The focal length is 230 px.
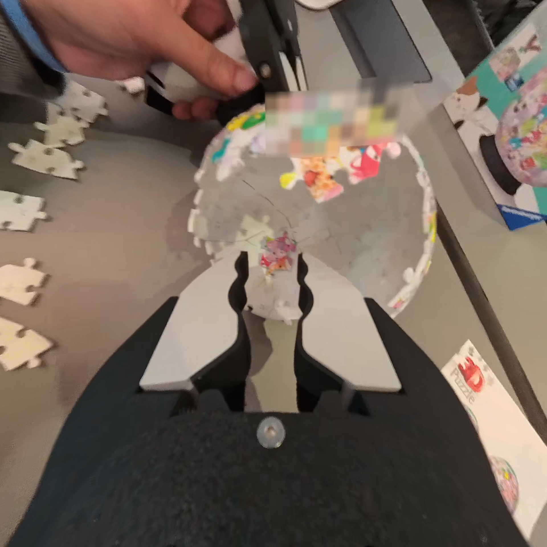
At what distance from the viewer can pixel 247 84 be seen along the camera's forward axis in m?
0.14

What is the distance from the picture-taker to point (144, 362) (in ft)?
0.22

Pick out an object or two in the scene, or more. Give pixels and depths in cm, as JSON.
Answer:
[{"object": "open ball", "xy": [370, 219], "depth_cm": 10.4}]

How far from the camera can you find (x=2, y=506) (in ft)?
0.43

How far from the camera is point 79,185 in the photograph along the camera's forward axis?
0.18 meters

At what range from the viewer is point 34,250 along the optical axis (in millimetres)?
162

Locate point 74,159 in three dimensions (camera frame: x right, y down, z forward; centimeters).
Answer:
(-15.8, -9.1, 18.2)

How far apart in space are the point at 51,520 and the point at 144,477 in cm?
1.7

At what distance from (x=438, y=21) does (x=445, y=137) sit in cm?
222.7

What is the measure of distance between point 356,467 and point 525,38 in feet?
1.31

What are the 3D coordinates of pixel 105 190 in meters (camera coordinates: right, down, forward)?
(-0.133, -0.066, 0.182)

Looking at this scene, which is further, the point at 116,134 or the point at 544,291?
the point at 544,291

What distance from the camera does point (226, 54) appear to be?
14.3 cm

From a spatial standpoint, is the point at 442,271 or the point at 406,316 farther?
the point at 442,271

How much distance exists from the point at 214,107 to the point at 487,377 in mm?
347

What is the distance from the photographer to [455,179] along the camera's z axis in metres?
0.28

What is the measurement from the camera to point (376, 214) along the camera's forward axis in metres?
0.10

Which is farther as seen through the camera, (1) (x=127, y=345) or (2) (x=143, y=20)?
(2) (x=143, y=20)
